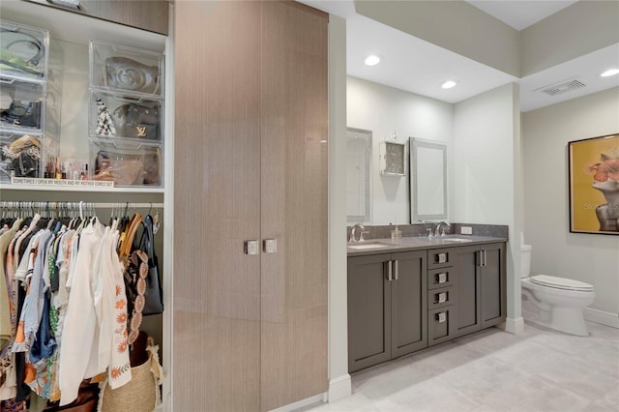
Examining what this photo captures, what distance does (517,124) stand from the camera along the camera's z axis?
2939 millimetres

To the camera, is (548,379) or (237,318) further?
(548,379)

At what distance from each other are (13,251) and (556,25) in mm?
4210

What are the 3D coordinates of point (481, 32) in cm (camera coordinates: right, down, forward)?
(154, -155, 259)

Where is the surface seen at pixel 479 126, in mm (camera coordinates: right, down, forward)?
(1890, -888, 3215)

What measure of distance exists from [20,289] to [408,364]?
2.46 metres

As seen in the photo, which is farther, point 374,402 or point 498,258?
point 498,258

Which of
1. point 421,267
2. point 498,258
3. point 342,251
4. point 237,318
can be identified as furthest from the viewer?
point 498,258

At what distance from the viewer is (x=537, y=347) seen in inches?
100

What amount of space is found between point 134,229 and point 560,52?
3638 millimetres

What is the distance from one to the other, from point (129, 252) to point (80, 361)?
50 cm

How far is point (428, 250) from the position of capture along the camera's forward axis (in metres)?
2.40

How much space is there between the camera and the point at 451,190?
11.3 feet

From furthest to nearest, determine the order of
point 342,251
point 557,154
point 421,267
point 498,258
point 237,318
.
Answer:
point 557,154 → point 498,258 → point 421,267 → point 342,251 → point 237,318

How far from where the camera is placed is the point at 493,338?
2740mm

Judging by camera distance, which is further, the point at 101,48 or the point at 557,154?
the point at 557,154

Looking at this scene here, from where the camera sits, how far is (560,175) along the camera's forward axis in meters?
3.42

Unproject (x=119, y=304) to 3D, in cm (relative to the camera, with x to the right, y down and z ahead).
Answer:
(-90, 46, 136)

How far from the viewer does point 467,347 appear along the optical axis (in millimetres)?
2559

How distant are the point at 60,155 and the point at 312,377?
196cm

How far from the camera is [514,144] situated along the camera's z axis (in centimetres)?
290

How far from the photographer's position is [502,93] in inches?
118

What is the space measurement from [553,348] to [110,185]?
3.58 meters
